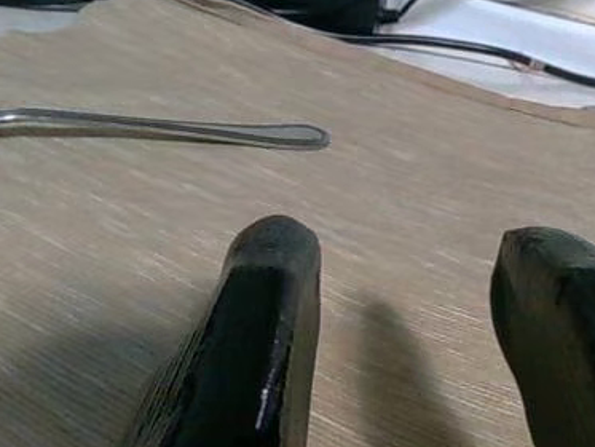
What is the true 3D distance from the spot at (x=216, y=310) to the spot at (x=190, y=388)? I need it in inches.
Roughly 0.5 inches in a straight line.
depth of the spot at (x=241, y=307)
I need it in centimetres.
About 7.4 centimetres from the camera.
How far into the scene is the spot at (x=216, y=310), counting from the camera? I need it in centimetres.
About 7.5 centimetres from the camera.
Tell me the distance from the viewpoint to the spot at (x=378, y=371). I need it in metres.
It's about 0.145 metres away.
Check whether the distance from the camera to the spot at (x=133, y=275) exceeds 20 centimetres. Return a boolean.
False
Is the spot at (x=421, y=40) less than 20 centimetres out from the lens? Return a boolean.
False
